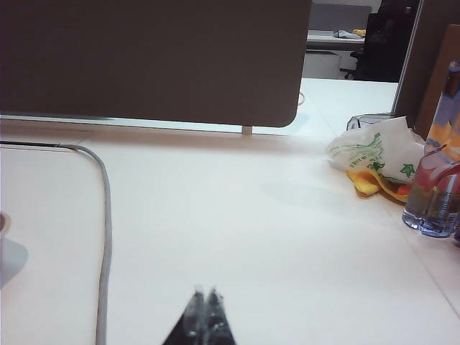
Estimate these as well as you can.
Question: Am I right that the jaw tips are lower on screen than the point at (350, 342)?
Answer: No.

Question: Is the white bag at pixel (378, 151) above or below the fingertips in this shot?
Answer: In the shot, the white bag at pixel (378, 151) is above the fingertips.

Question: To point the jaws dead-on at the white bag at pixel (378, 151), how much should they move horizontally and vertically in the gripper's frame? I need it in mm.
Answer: The in-plane displacement from the gripper axis to the white bag at pixel (378, 151) amounts to 213 millimeters right and 145 millimeters down.

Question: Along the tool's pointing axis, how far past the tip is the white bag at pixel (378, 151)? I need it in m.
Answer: Only counting the approach direction, the white bag at pixel (378, 151) is forward of the fingertip plane by 0.368 meters.

